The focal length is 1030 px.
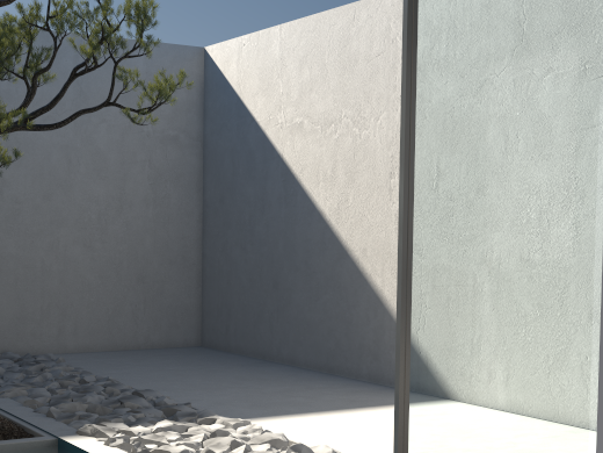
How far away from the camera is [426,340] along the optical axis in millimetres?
3266

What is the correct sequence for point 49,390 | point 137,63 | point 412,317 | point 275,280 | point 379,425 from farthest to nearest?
point 137,63, point 275,280, point 49,390, point 379,425, point 412,317

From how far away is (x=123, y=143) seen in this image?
29.6 feet

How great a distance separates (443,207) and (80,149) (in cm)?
601

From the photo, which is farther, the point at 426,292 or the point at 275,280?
the point at 275,280

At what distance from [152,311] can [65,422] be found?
11.7 feet

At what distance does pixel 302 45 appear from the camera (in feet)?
26.9

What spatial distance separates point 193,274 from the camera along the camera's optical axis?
9429 millimetres

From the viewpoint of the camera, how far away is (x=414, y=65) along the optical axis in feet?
10.5

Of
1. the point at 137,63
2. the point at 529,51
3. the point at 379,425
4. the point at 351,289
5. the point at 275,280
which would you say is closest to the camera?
the point at 529,51

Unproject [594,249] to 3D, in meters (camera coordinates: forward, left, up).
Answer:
(3.70, -1.02, -0.08)

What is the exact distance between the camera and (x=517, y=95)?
348 centimetres

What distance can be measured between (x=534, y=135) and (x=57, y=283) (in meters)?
5.95

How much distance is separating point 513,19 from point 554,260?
819 mm

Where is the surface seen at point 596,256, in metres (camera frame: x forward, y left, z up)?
(3.71, -1.03, -0.11)

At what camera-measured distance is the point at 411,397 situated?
10.6 ft

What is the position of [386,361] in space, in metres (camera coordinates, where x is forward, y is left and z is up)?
(7.28, -0.60, -0.96)

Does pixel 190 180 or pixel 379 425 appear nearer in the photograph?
pixel 379 425

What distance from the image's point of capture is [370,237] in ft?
24.5

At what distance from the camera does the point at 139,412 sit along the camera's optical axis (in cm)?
581

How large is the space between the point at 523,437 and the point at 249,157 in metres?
5.59

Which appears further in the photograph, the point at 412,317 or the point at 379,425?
the point at 379,425

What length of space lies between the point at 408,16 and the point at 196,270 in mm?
6470
